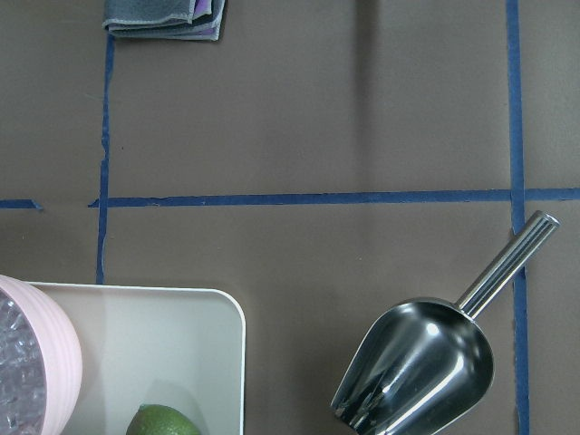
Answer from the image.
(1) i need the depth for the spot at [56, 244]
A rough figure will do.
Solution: 46 centimeters
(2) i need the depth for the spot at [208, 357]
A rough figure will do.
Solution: 41 centimeters
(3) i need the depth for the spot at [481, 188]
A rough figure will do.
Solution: 37 centimeters
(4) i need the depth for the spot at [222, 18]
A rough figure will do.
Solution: 43 centimeters
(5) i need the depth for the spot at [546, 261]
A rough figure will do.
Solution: 36 centimeters
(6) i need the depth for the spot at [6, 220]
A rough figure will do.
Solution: 47 centimeters
